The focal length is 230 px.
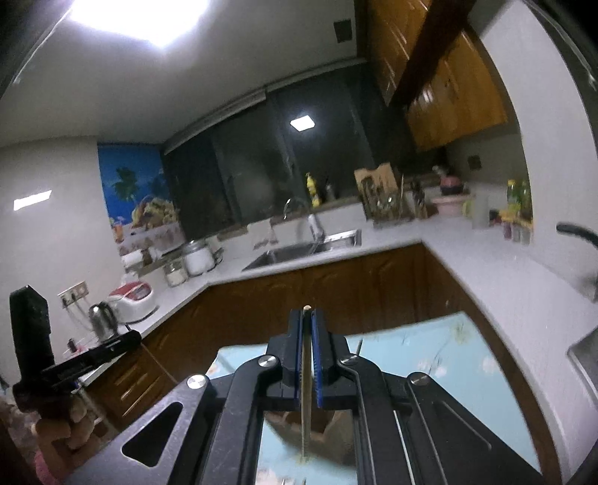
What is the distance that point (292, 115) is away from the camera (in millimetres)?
1763

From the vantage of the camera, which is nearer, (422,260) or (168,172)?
(422,260)

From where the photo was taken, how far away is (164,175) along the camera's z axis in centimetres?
208.1

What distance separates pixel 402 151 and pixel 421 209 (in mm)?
550

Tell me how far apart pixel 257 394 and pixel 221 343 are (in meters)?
1.69

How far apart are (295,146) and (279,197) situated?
477mm

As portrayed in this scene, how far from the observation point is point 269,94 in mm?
1720

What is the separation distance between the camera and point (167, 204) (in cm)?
209.9

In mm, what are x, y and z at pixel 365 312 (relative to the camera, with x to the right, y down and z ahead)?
(381, 348, 1359)

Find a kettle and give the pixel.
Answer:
[103, 319]

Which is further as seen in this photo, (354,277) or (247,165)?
(247,165)

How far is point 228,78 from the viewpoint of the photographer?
4.506 ft

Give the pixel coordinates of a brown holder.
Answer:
(317, 433)

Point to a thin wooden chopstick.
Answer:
[306, 392]

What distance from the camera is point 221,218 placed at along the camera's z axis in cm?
218.5

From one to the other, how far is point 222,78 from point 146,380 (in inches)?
83.57

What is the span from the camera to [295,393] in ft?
0.22

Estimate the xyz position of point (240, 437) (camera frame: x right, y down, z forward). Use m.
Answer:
(-0.016, 0.047, 0.044)

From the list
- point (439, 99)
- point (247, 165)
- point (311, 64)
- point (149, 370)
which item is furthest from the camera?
point (247, 165)

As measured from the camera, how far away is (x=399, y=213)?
148.6 cm
